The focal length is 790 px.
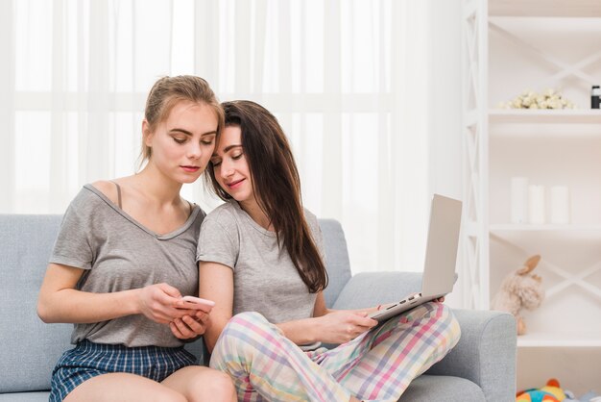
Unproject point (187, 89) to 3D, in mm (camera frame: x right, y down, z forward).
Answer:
(-250, -245, 1749)

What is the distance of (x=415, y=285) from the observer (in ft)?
6.95

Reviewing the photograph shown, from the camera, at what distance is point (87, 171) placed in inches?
121

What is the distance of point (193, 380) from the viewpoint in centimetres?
152

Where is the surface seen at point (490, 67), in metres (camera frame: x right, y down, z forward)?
(0.77, -0.54, 3.23)

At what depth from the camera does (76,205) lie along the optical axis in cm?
170

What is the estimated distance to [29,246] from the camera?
2033 mm

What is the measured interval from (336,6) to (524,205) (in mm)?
1073

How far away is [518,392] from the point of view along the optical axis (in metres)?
2.94

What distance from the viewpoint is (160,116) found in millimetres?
1744

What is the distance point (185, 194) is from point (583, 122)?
5.32ft

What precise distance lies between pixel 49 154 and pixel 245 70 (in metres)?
0.83

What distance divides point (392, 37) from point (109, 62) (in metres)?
1.12

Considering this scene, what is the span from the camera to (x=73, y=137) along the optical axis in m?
3.09

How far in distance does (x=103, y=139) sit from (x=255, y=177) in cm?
140

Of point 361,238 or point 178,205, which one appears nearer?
point 178,205

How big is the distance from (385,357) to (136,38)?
1.85 m

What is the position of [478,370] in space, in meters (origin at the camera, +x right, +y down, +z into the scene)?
(0.42, 0.40, 1.88)

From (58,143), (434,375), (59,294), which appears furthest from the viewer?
(58,143)

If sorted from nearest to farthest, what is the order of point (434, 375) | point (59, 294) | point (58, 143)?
point (59, 294)
point (434, 375)
point (58, 143)

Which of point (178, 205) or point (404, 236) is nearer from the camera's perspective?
point (178, 205)

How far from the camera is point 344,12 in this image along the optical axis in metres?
3.17

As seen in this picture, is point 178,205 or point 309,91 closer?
point 178,205
